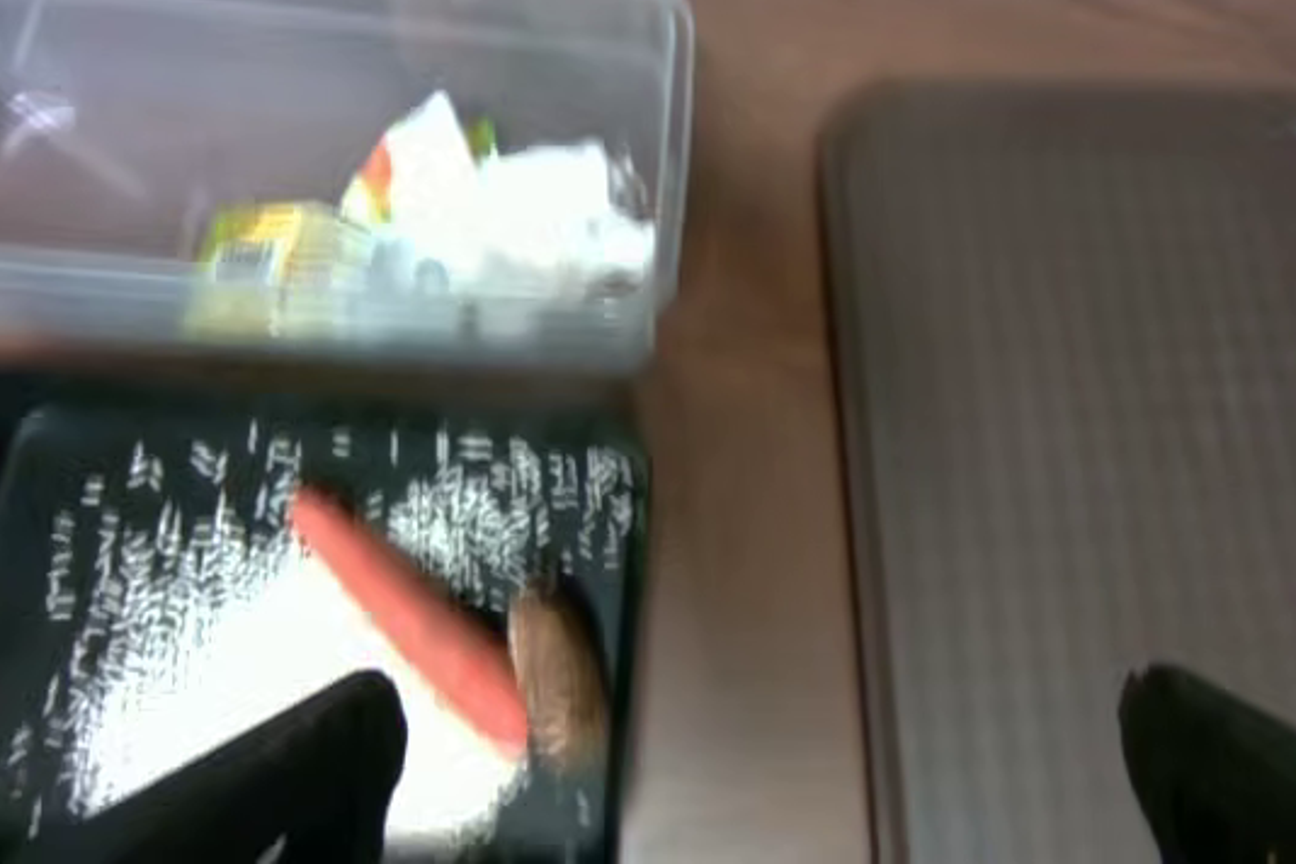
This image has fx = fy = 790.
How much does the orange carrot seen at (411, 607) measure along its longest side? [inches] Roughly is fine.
My estimate is 5 inches.

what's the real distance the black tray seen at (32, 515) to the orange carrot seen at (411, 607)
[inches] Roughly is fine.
Roughly 6 inches.

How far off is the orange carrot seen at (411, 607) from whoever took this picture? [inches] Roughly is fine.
12 inches.

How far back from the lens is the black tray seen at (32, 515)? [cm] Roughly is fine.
Estimated at 31 centimeters.

